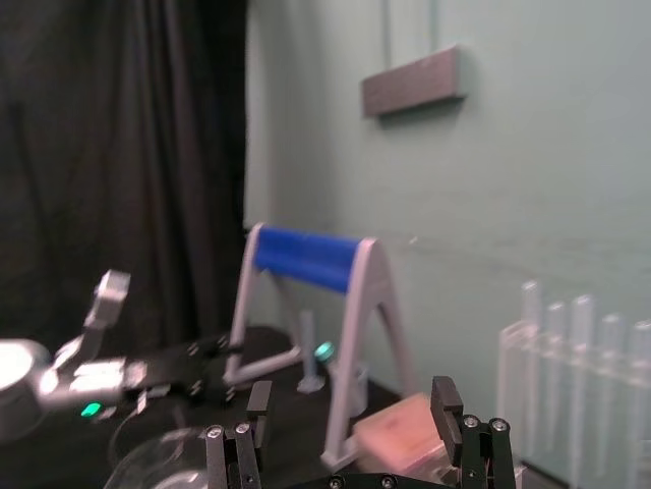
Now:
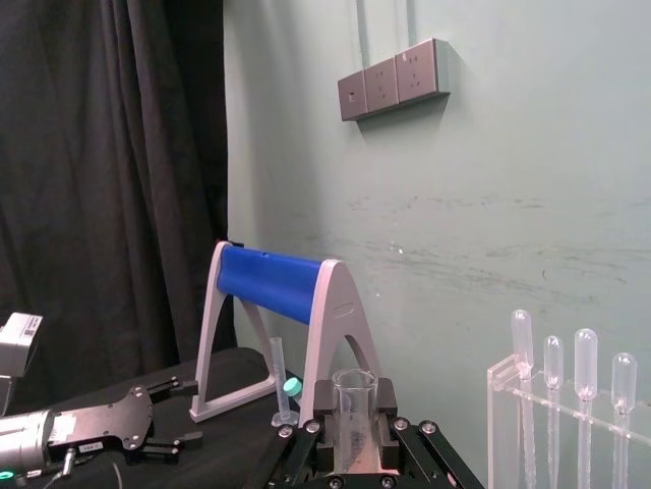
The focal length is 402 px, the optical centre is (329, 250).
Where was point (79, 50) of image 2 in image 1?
[113, 40]
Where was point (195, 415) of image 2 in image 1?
[229, 379]
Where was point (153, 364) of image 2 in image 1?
[175, 338]
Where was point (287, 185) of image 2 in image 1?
[305, 176]
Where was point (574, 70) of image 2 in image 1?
[581, 81]
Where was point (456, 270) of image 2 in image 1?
[465, 257]
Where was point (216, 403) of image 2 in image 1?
[247, 370]
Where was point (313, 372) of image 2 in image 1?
[352, 333]
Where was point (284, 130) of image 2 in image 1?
[304, 123]
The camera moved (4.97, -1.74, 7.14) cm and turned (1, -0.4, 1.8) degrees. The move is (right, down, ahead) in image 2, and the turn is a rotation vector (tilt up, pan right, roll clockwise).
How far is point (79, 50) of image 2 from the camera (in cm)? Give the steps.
In image 1: (113, 40)
Lens distortion: small
With the camera's turn undone = (113, 40) rotated by (-1, 0.4, -1.8) degrees = (112, 56)
Shift in x = 112 - 79 = 33 px
Pixels from centre = 112 - 329 = -217 px
Depth = (focal length × move right - pixels from centre × move ahead) / shift = (402 × 4.97 - (-217) × 7.14) / 33 = (1997.94 - (-1549.38)) / 33 = 3547.32 / 33 = 107.5 cm
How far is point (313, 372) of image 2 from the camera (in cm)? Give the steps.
In image 1: (352, 333)
Lens distortion: small
With the camera's turn undone = (352, 333) rotated by (-1, 0.4, -1.8) degrees = (358, 340)
Shift in x = 358 - 313 = 45 px
Pixels from centre = 358 - 329 = 29 px
Depth = (focal length × move right - pixels from centre × move ahead) / shift = (402 × 4.97 - 29 × 7.14) / 45 = (1997.94 - 207.06) / 45 = 1790.88 / 45 = 39.8 cm
